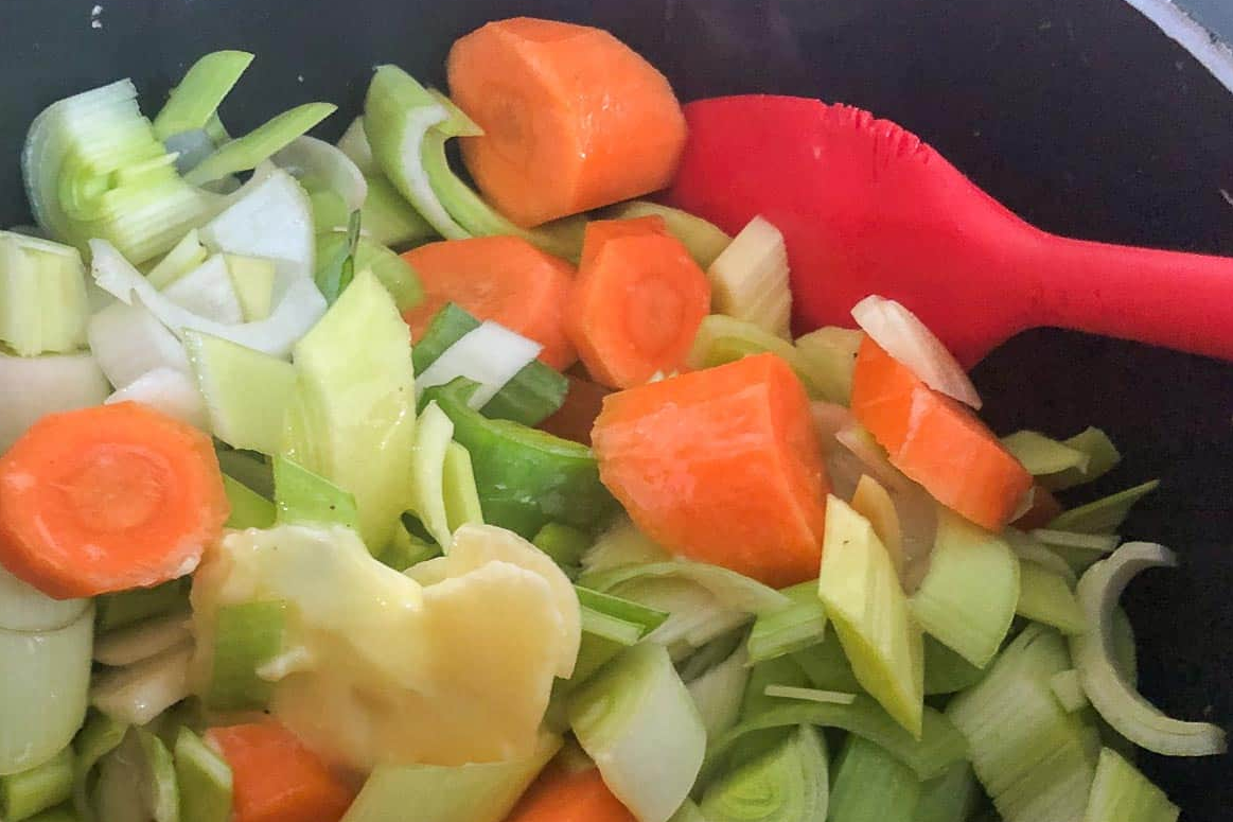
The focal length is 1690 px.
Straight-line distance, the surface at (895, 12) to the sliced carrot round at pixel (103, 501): 138 millimeters.
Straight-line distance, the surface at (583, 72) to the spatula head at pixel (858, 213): 48 millimeters.
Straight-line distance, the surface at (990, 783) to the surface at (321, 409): 106 millimeters.
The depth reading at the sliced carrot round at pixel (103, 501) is 222 millimeters.
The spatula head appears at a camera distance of 263 millimeters.
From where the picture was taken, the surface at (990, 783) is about 233 millimeters away.
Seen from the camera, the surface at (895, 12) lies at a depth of 251 millimeters.
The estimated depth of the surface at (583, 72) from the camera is 265 millimeters.
